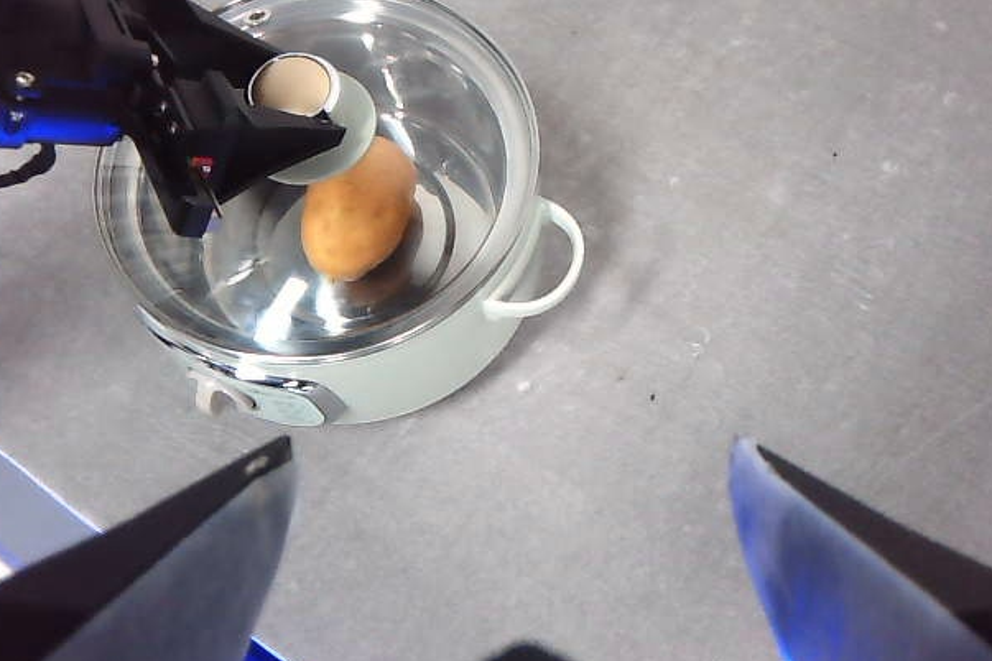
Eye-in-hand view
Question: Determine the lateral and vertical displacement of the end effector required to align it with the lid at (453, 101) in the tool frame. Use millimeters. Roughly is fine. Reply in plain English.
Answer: Move 36mm to the left and 29mm up to align with the lid at (453, 101).

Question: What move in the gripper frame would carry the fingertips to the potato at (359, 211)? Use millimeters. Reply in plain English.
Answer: In gripper coordinates, the offset from the fingertips to the potato at (359, 211) is 88mm to the left, 28mm down and 302mm forward.

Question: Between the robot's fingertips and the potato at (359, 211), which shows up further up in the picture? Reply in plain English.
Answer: In the picture, the potato at (359, 211) appears further up.

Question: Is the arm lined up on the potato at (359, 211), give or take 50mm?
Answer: no

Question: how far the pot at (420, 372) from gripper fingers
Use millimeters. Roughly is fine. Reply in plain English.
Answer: It measures 280mm.

